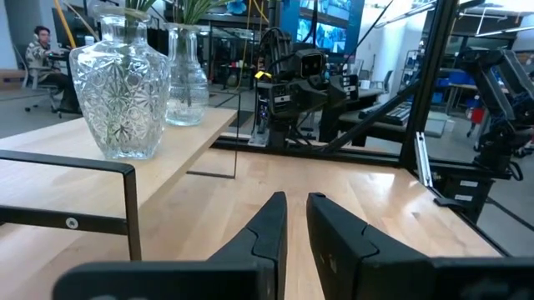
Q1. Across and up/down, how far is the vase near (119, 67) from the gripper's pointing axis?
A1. left 0.129 metres and up 0.046 metres

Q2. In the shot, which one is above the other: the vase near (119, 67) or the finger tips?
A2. the vase near (119, 67)

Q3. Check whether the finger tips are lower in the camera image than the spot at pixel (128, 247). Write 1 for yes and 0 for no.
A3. 0

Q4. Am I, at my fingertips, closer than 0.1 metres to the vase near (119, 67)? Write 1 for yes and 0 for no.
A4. 0

